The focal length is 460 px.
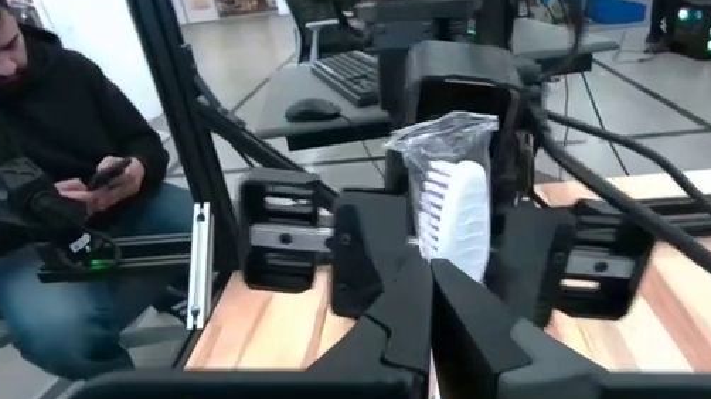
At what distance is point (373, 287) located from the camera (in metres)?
0.190

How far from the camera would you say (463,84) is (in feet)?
0.613

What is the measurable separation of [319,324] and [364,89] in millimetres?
632

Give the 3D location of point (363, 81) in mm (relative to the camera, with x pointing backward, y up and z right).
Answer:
(-1085, 280, 20)

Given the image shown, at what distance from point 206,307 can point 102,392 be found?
557 mm

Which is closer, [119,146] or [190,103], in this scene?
[190,103]

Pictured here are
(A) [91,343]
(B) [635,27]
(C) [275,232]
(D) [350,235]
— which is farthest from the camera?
(B) [635,27]

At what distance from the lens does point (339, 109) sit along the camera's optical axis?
0.962 m

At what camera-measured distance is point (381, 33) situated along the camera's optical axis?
0.252 m

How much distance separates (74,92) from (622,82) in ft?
13.185

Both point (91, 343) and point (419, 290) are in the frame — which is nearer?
point (419, 290)

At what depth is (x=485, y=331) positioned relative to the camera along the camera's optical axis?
6.7cm

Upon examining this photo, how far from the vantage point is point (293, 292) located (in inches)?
8.65

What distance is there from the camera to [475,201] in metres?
0.157

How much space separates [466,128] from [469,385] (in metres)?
0.133

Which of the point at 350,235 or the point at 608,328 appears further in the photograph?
the point at 608,328

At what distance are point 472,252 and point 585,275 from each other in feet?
0.269

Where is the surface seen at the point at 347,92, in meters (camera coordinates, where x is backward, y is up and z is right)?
(-1.034, 0.240, -0.016)

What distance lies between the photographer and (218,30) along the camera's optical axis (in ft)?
17.403

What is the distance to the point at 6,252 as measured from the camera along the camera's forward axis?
3.216 ft

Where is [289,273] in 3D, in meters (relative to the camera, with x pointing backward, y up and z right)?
(-0.220, -0.035, -0.031)

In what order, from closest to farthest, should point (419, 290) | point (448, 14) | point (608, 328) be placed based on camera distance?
1. point (419, 290)
2. point (448, 14)
3. point (608, 328)
